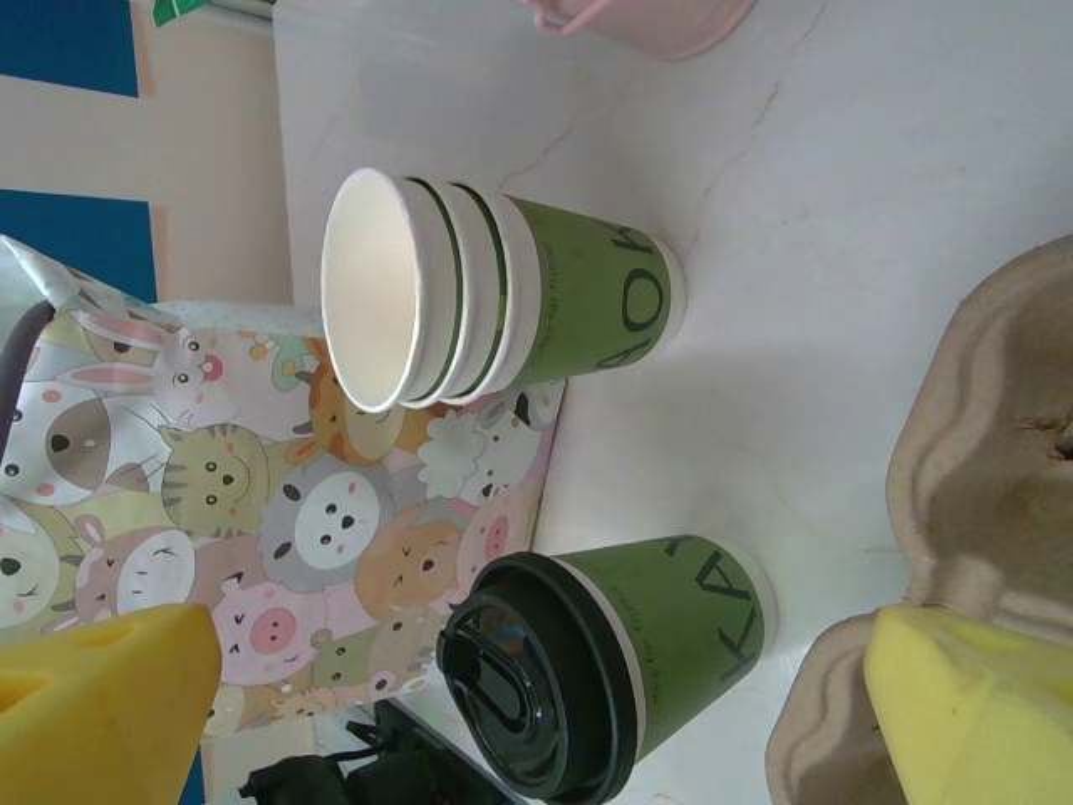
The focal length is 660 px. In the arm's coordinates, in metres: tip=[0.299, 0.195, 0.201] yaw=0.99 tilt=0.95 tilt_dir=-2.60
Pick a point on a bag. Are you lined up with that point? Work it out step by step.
Bag: at (191, 460)
Going straight down, the gripper lands at: (935, 496)
Gap right in the picture: about -0.213 m
Gap up in the picture: about -0.007 m (as if seen from straight overhead; perspective puts the point's pixel above the landing spot)
Picture right, in the arm's axes = (cos(yaw), sin(yaw)) = (cos(0.99), sin(0.99)) = (0.549, 0.836)
Picture up, in the arm's axes = (-sin(yaw), cos(yaw)) = (-0.836, 0.549)
Move = gap right * picture right + gap up * picture up = -0.213 * (0.549, 0.836) + (-0.007) * (-0.836, 0.549) = (-0.111, -0.182) m
Goal = tip + move = (0.299, 0.195) + (-0.111, -0.182) = (0.188, 0.013) m
Length of the move = sqrt((-0.111)^2 + (-0.182)^2) = 0.213 m
Lined up (within 0.02 m)? 0.213 >= 0.02, so no
